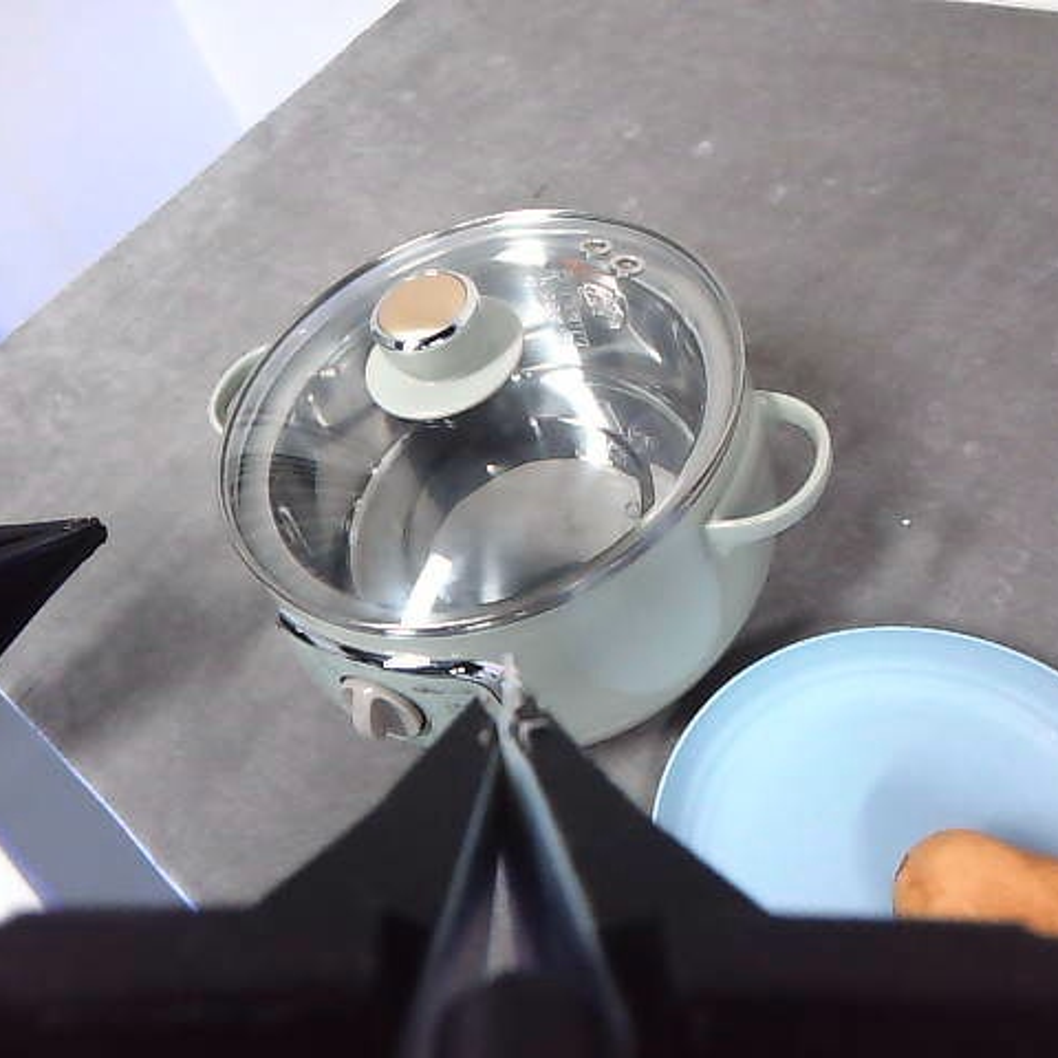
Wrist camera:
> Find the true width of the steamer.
0.227 metres.
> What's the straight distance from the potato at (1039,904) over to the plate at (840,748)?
0.109 metres.
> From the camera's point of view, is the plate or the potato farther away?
The plate.
